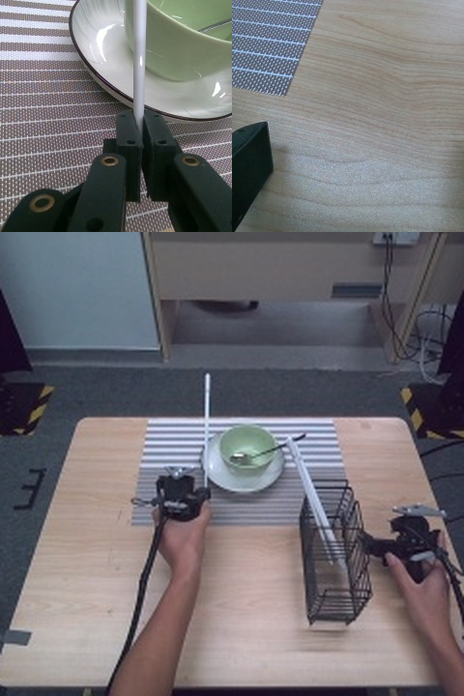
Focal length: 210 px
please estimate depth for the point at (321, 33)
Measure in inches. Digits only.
5.4

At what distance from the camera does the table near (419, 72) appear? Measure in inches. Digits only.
4.8

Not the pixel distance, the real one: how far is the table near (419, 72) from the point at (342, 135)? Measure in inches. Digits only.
2.3

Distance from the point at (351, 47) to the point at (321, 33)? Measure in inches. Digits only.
0.9

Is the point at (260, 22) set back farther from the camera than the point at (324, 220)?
Yes.

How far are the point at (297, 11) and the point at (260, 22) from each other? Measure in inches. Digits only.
1.0

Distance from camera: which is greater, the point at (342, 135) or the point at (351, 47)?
point at (351, 47)

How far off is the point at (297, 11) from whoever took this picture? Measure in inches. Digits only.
5.7

